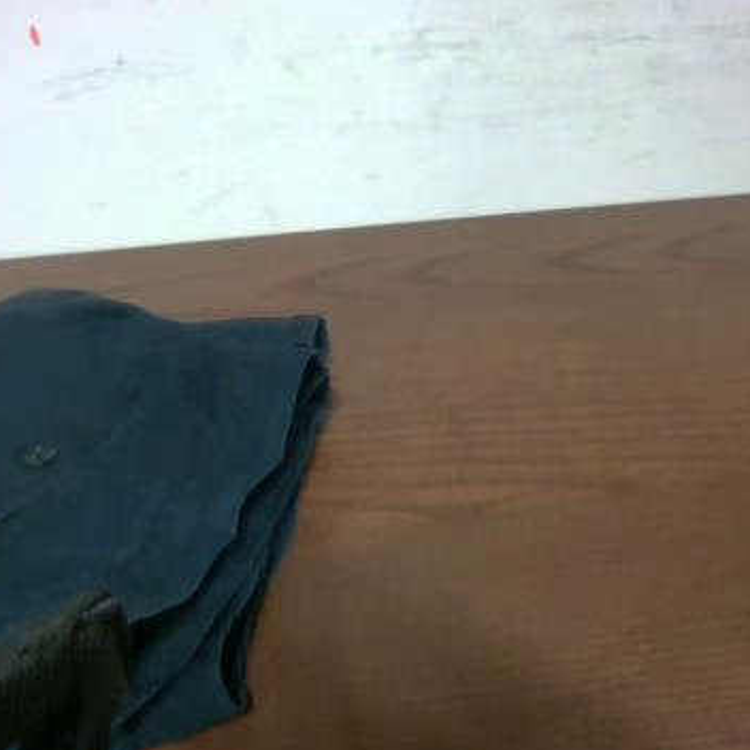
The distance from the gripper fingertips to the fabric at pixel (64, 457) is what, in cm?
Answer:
29.3
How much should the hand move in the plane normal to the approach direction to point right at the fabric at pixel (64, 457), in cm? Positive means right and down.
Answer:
-18.4, 10.2
